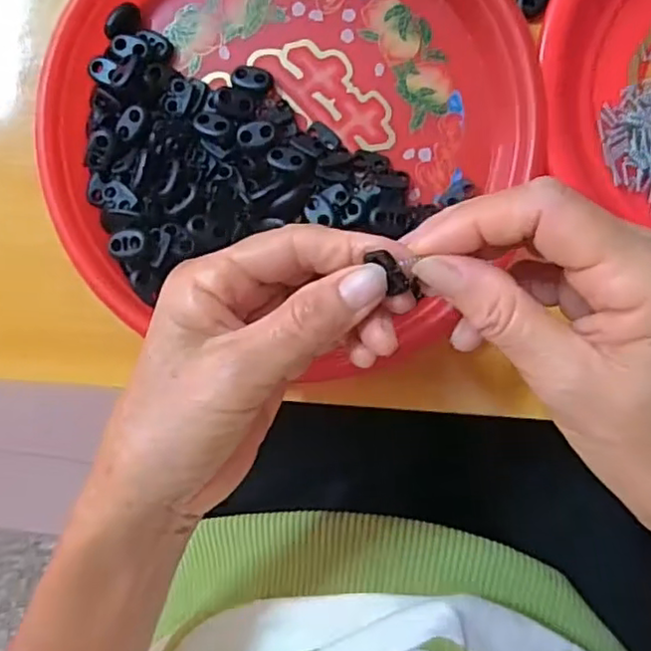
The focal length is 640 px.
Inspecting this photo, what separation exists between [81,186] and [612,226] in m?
0.246

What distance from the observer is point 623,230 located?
0.185 m

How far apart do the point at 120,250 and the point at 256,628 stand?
0.196m

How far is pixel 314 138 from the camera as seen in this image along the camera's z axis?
0.317 m

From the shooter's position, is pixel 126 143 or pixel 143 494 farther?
pixel 126 143

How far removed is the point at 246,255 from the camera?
0.748 feet

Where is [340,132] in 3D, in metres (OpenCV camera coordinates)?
(0.008, -0.100, 0.320)

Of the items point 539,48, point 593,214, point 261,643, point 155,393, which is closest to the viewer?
point 593,214

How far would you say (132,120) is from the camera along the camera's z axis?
30.3 centimetres

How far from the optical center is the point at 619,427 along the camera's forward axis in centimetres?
19.6

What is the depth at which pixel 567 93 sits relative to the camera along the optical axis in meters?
0.308

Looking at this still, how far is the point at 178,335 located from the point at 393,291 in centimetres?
7.7

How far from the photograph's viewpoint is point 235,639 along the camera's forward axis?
32.8cm

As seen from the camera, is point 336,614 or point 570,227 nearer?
point 570,227

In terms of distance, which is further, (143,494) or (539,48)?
(539,48)

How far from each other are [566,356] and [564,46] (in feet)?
0.588

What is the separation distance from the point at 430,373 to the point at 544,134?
0.427 feet

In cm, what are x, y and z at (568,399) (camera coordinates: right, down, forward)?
(7.4, 2.2, 20.1)

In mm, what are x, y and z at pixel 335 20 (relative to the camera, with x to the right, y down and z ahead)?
(5, -159, 316)

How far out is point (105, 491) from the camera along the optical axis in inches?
8.84

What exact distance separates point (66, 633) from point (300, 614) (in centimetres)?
11.9

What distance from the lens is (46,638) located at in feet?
0.832

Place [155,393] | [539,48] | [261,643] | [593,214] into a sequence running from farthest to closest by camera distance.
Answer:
[261,643]
[539,48]
[155,393]
[593,214]
